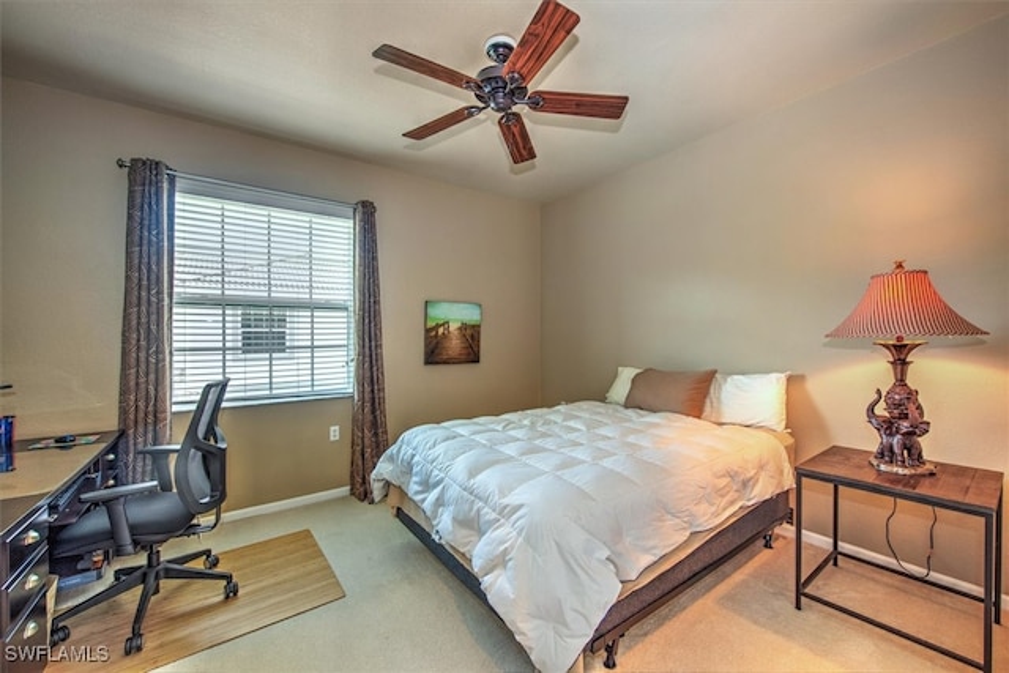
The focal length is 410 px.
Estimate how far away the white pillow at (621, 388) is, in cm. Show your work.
Endpoints: (631, 366), (612, 403)
True size ≈ 36.0 cm
Size in pixels = sqrt((631 - 612)^2 + (403 - 366)^2) = 42 px
Depth = focal length * true size / size in pixels = 410 * 36.0 / 42 = 351.4 cm
